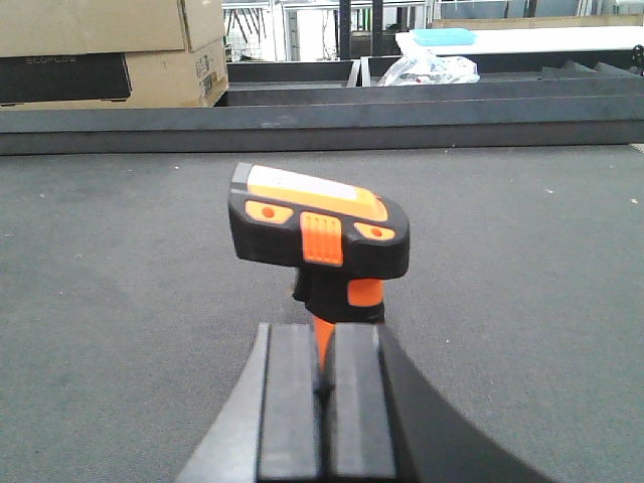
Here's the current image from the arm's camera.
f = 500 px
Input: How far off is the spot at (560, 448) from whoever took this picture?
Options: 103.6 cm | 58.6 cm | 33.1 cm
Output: 33.1 cm
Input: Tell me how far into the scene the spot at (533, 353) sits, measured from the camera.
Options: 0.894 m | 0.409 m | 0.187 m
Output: 0.409 m
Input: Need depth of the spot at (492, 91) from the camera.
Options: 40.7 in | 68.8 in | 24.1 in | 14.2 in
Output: 40.7 in
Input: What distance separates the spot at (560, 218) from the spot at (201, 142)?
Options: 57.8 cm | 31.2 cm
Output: 57.8 cm
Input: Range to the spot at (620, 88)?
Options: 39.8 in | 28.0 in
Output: 39.8 in
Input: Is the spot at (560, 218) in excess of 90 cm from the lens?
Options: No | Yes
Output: No
